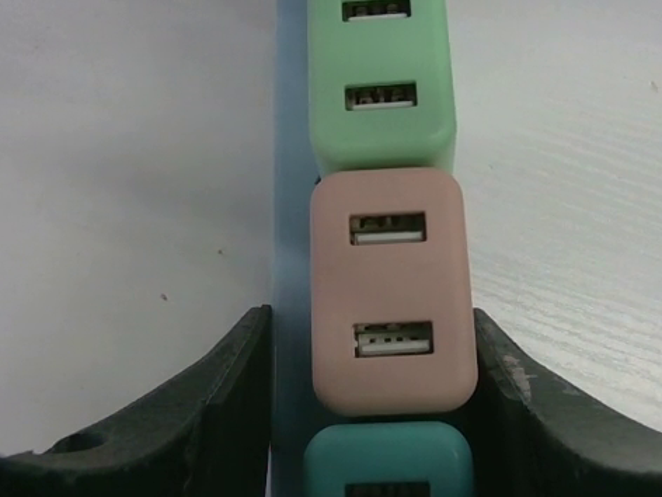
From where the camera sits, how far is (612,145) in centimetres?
17.7

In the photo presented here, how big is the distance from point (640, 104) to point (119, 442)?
0.17 metres

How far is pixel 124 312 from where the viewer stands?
17.9 centimetres

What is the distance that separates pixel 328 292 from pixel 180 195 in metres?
0.10

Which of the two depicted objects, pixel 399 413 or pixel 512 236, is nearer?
pixel 399 413

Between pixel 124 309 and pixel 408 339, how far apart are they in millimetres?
111

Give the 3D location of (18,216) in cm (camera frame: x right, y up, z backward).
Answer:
(-9.4, 1.0, -19.1)

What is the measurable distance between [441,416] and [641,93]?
0.443 feet

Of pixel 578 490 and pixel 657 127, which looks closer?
pixel 578 490

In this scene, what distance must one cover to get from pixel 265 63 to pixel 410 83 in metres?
0.10

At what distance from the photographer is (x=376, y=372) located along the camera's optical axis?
3.61 inches

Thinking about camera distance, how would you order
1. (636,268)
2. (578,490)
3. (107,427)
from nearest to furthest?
(578,490), (107,427), (636,268)

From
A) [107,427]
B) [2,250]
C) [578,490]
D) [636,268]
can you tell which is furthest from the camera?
[2,250]

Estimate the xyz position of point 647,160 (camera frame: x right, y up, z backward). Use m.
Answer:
(0.095, 0.026, -0.174)

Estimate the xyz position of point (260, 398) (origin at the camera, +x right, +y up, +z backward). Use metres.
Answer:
(-0.013, -0.028, -0.115)

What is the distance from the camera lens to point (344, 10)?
0.11 metres

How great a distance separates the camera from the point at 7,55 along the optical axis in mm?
209

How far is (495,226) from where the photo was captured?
0.17 meters

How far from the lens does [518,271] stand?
0.556 ft

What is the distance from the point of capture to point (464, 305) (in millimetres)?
93

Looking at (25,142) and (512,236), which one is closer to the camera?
(512,236)

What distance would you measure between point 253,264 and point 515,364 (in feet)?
0.31

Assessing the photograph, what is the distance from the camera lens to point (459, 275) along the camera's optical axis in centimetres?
9.4
